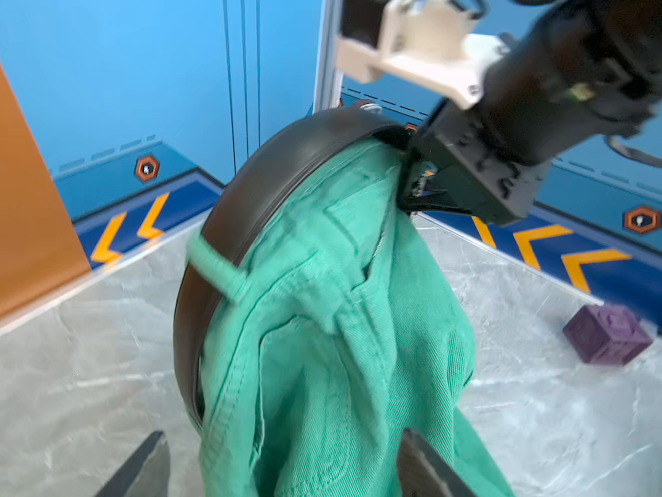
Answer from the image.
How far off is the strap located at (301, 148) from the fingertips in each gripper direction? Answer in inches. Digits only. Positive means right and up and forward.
[0.3, 2.1, 5.0]
